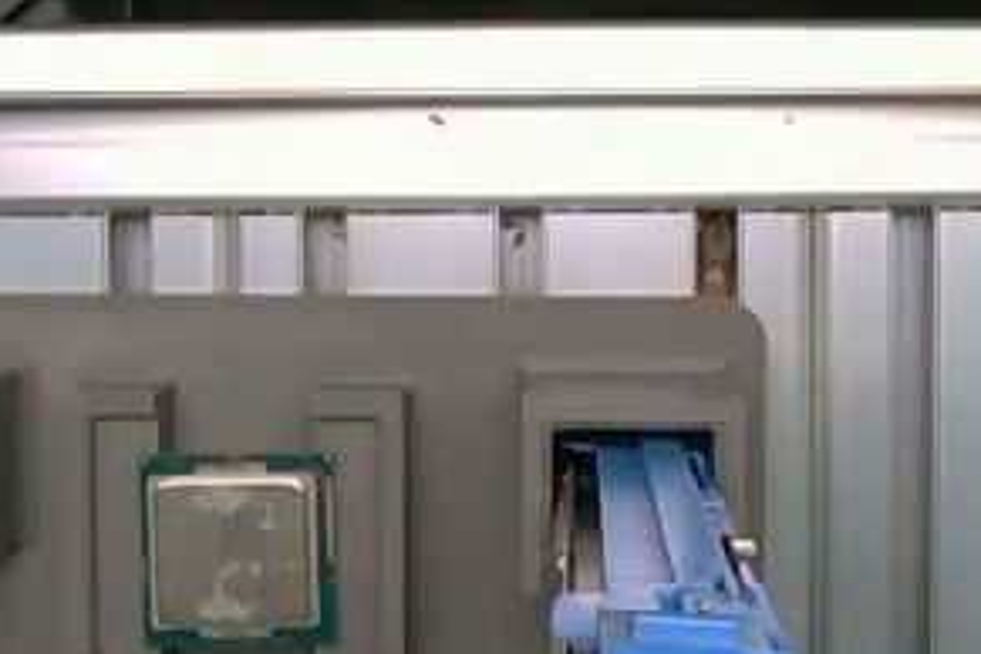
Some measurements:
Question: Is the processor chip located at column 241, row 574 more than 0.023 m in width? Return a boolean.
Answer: true

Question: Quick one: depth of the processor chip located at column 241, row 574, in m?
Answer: 0.252 m

